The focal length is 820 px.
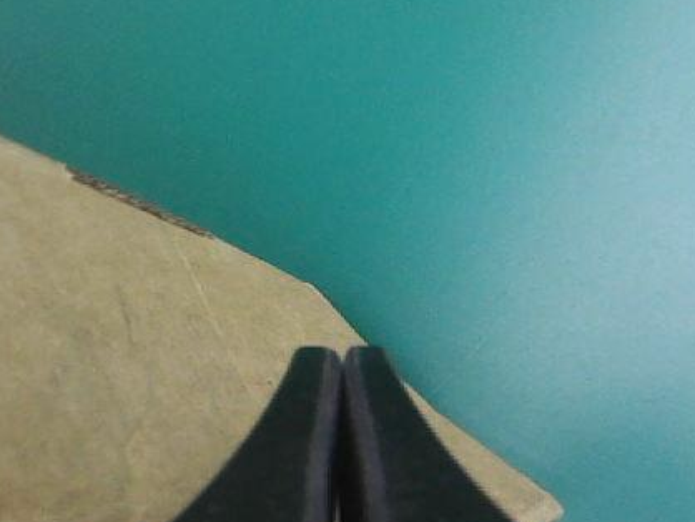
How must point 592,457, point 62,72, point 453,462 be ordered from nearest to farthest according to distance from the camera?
point 453,462, point 592,457, point 62,72

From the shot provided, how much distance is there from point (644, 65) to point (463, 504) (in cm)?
23.2

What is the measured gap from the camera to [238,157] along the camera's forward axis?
327 mm

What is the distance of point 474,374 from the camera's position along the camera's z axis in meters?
0.28

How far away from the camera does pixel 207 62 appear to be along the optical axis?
1.117 feet

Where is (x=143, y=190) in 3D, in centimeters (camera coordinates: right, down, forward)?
(-8.5, -2.9, 34.0)

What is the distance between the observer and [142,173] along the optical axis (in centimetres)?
34.2

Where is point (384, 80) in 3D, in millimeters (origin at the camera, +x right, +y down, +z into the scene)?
(14, -69, 310)

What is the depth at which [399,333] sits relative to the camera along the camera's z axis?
0.29 meters

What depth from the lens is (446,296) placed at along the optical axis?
0.941ft

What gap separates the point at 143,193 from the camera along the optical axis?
0.34m

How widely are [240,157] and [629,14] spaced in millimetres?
154

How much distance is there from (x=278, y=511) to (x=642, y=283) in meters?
0.21

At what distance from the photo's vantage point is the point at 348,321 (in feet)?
0.97

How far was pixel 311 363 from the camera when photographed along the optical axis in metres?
0.11

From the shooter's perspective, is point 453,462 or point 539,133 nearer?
point 453,462

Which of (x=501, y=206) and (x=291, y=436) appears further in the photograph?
(x=501, y=206)

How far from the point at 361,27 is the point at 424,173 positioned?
0.07m

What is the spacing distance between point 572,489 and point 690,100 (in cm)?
13.0

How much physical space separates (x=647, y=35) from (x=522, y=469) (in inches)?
5.89

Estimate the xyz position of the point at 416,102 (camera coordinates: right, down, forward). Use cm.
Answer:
(2.6, -5.9, 30.3)

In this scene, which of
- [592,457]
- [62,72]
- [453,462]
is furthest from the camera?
[62,72]
